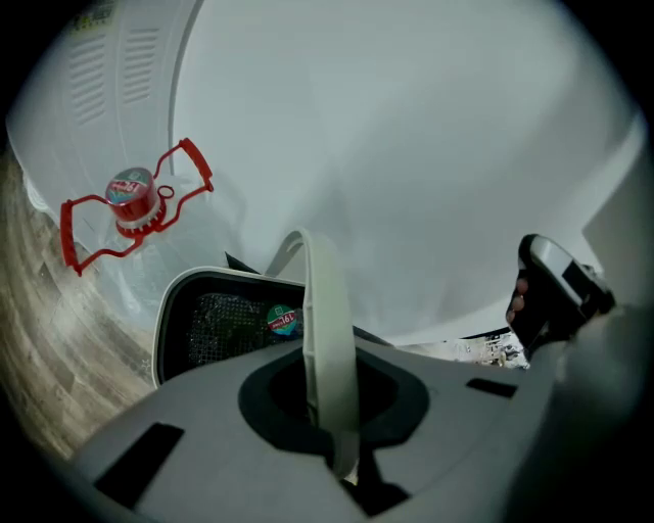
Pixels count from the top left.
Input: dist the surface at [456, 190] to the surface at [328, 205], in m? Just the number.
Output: 0.206
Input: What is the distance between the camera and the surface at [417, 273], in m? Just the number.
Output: 0.328
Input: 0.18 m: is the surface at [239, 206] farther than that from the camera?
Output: yes
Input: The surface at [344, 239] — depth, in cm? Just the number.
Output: 31.1
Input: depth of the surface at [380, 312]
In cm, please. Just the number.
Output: 51.9
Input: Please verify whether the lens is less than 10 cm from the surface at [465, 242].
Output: no
